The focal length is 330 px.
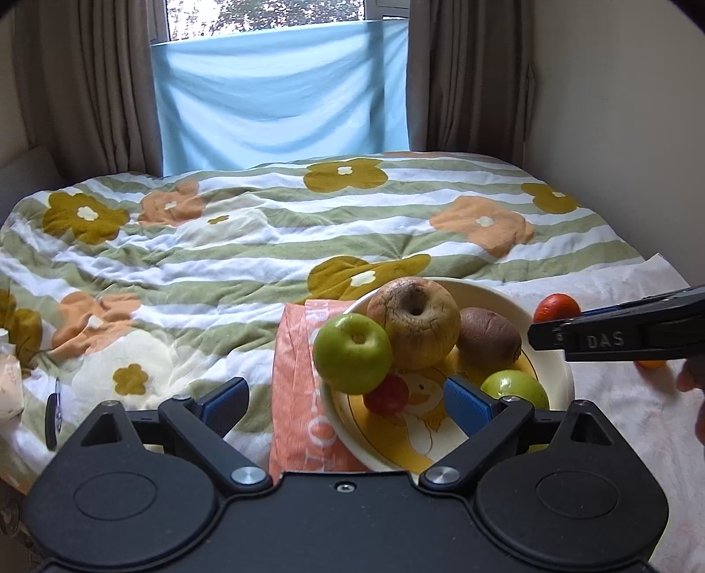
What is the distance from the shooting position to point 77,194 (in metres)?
0.78

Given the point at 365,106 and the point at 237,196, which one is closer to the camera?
the point at 237,196

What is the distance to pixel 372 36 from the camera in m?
1.07

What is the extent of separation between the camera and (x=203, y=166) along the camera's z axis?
131.3 cm

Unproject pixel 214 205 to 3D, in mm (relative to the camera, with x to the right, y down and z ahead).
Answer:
(-396, -304, 904)

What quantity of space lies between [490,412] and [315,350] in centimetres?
12.4

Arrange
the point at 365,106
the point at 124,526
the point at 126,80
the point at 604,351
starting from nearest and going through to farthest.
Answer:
the point at 124,526, the point at 604,351, the point at 126,80, the point at 365,106

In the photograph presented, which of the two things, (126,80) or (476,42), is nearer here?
(126,80)

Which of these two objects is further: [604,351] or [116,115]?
[116,115]

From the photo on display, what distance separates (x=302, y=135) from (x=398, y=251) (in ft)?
3.01

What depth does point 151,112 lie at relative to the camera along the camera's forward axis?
40.35 inches

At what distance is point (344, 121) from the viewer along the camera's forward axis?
4.328ft

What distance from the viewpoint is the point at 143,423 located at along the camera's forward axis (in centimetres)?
8.4

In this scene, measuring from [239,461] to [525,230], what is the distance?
90.0cm

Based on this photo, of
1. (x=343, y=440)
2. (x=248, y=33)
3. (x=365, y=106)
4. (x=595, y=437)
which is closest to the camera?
(x=595, y=437)

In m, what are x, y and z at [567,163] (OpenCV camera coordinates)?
(0.904, -0.582, 1.020)

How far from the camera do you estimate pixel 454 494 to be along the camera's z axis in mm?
58

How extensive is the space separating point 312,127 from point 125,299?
1.09 metres

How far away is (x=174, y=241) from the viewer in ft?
2.63

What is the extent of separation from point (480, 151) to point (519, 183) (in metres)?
0.43

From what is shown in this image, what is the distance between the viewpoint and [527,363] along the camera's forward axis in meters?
0.25

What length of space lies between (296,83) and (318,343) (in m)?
1.38

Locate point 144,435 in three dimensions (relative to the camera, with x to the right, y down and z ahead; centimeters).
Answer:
(-6.4, 4.1, 8.4)
